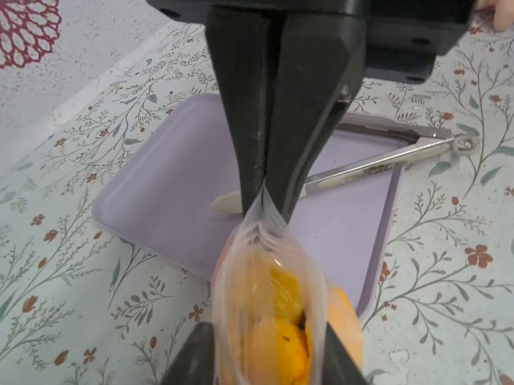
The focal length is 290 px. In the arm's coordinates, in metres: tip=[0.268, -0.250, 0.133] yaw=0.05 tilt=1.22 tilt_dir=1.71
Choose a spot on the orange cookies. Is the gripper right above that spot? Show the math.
Orange cookies: pixel (285, 354)
Spot straight below the gripper: (270, 335)
Error right in the picture ≈ 0.006 m
Error up in the picture ≈ -0.006 m
Picture right, in the arm's axes = (cos(yaw), sin(yaw)) = (cos(0.05), sin(0.05)) = (0.999, 0.050)
Picture up, in the arm's axes = (-sin(yaw), cos(yaw)) = (-0.050, 0.999)
Move = error right × picture right + error up × picture up = 0.006 × (0.999, 0.050) + (-0.006) × (-0.050, 0.999) = (0.006, -0.006) m
New position = tip + move = (0.268, -0.250) + (0.006, -0.006) = (0.274, -0.256) m
Length of the move = √(0.006² + (-0.006)²) = 0.008 m
Lined up (within 0.02 m)? 0.008 < 0.02, so yes
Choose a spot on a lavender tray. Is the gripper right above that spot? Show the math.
Lavender tray: pixel (168, 195)
Spot straight below the gripper: (270, 335)
Error right in the picture ≈ -0.143 m
Error up in the picture ≈ 0.170 m
Picture right, in the arm's axes = (cos(yaw), sin(yaw)) = (cos(0.05), sin(0.05)) = (0.999, 0.050)
Picture up, in the arm's axes = (-sin(yaw), cos(yaw)) = (-0.050, 0.999)
Move = error right × picture right + error up × picture up = -0.143 × (0.999, 0.050) + 0.170 × (-0.050, 0.999) = (-0.151, 0.163) m
New position = tip + move = (0.268, -0.250) + (-0.151, 0.163) = (0.117, -0.087) m
Length of the move = √((-0.151)² + 0.163²) = 0.222 m
Lined up (within 0.02 m)? 0.222 ≥ 0.02, so no
